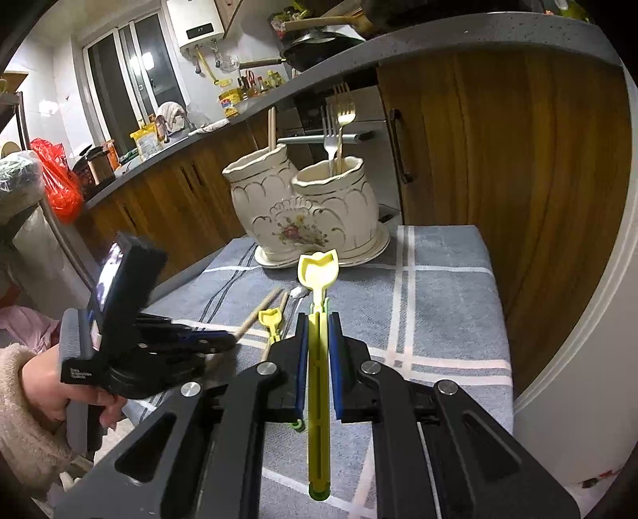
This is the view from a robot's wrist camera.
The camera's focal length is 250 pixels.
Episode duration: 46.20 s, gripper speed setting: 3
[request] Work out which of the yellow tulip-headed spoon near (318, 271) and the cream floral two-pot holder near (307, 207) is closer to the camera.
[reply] the yellow tulip-headed spoon
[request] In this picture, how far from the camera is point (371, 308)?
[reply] 242 millimeters
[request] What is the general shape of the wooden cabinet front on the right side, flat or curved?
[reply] Curved outward
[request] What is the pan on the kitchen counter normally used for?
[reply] It is normally used for cooking food.
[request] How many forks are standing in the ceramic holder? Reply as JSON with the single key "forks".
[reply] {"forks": 2}
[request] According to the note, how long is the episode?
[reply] The episode is 46.20 s long.
